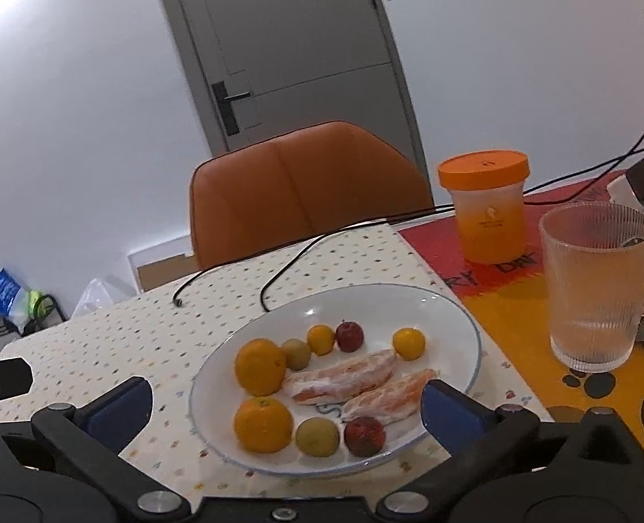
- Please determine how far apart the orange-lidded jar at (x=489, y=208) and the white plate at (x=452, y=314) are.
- 15.8 cm
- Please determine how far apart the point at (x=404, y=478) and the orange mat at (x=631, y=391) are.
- 16.4 cm
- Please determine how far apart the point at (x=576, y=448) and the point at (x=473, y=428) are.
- 3.2 cm
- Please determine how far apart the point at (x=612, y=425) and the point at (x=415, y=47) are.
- 164.1 cm
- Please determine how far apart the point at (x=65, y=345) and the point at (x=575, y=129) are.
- 104.3 cm
